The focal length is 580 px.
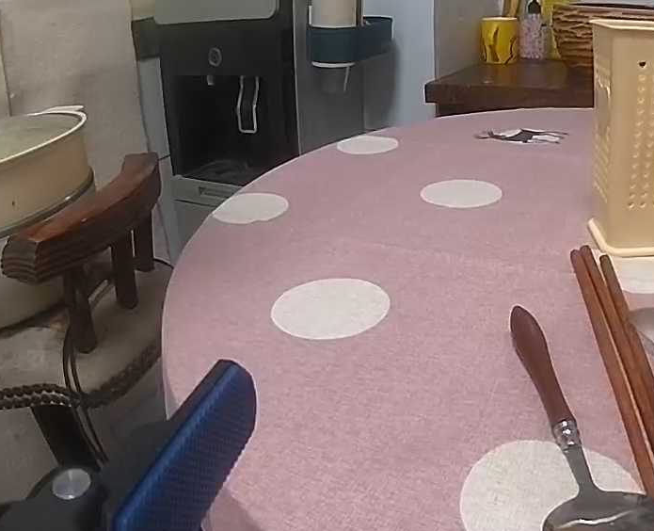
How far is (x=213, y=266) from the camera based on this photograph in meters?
0.41

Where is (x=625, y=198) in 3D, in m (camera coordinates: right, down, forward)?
(0.191, -0.042, 0.335)

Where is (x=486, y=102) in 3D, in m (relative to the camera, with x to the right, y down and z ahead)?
(0.281, -0.293, 0.975)

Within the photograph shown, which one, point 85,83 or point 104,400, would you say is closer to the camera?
point 104,400

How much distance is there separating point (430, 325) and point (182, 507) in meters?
0.24

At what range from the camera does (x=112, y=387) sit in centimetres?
52.5

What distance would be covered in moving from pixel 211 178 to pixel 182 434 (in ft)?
3.53

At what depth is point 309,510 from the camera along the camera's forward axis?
21.1 centimetres

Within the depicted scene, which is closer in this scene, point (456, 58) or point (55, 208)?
point (55, 208)

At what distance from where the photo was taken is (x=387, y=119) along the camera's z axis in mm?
1173

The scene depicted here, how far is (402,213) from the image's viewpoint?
465 mm

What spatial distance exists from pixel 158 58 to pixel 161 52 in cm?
2.5

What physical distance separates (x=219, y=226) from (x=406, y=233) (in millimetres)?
160

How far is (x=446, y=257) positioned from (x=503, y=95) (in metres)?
0.68

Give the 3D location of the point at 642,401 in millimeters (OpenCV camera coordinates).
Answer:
(137, 65, 227)

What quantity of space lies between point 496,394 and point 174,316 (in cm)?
20.2

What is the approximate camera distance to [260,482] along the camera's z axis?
0.23 m

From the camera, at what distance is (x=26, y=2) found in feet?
2.69

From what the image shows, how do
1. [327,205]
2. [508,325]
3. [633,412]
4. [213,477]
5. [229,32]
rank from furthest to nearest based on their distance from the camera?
[229,32]
[327,205]
[508,325]
[633,412]
[213,477]

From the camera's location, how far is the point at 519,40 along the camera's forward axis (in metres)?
1.18

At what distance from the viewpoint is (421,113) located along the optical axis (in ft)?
3.69

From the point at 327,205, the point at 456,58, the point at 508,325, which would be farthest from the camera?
the point at 456,58

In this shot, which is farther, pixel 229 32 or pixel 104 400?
pixel 229 32
